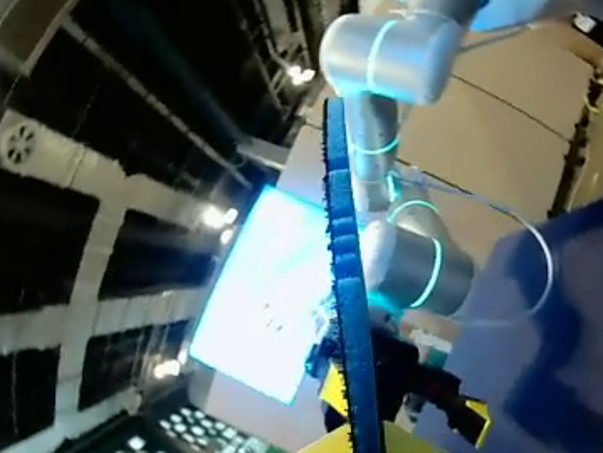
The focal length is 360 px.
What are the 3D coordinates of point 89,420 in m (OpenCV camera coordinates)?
(-3.828, 2.974, 4.625)

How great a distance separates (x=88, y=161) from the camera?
3.717 meters

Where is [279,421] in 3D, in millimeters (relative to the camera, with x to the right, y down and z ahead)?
(-213, 1416, 2341)

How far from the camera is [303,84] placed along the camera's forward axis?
6908 mm

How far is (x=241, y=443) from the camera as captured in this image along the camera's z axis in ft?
18.834

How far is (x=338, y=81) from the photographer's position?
19.72 inches

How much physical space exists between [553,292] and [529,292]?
103mm

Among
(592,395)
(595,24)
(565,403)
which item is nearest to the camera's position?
(592,395)

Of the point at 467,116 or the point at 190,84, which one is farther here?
the point at 190,84

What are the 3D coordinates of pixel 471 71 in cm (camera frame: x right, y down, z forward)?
(115.4, -119.3, 221.9)

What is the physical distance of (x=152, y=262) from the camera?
5451 mm

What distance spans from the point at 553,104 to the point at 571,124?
0.211 metres

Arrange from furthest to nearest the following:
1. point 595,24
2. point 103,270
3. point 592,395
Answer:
point 103,270 → point 595,24 → point 592,395

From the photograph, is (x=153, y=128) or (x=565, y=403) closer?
(x=565, y=403)

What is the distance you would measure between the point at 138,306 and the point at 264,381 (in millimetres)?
4399

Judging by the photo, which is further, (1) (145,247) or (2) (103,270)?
(1) (145,247)

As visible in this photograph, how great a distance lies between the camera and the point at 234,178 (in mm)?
6682

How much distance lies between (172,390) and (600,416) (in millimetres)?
7629

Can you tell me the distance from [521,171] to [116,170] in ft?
14.618

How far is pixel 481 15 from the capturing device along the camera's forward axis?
1.742 ft

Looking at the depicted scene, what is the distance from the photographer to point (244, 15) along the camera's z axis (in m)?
4.787

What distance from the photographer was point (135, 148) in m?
4.448

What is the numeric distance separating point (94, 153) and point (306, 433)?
3.835 metres
